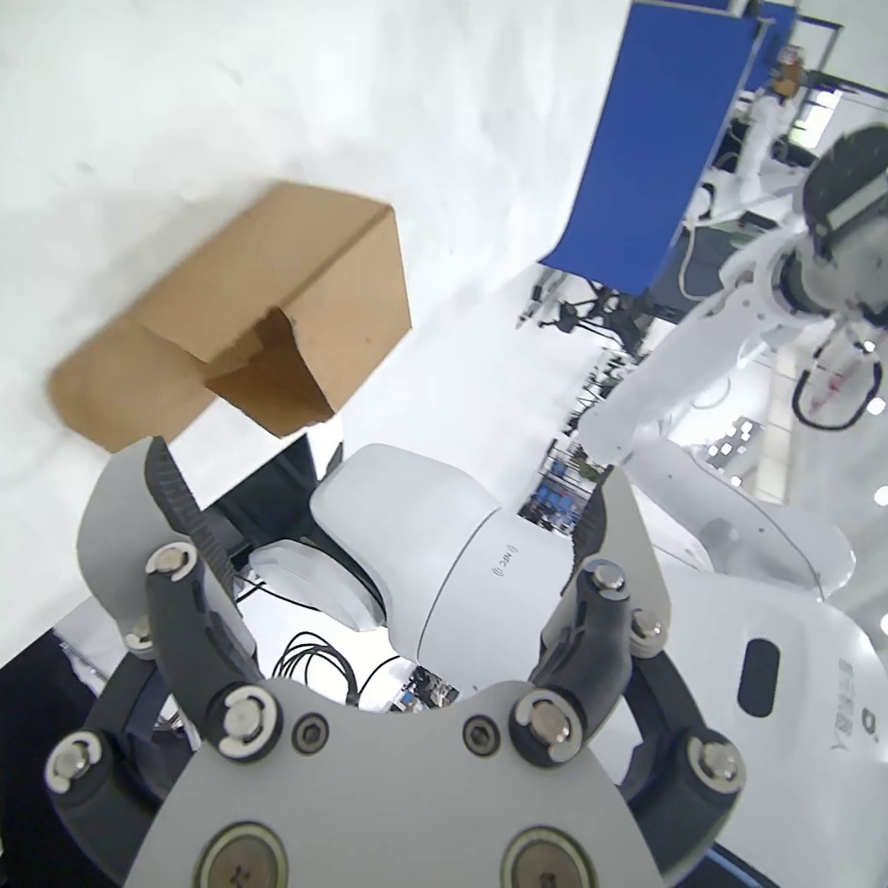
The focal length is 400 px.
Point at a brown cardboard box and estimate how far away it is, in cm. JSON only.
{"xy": [283, 313], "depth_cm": 17.0}
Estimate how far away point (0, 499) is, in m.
0.183
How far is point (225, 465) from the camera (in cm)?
29.7
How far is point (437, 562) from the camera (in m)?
0.422
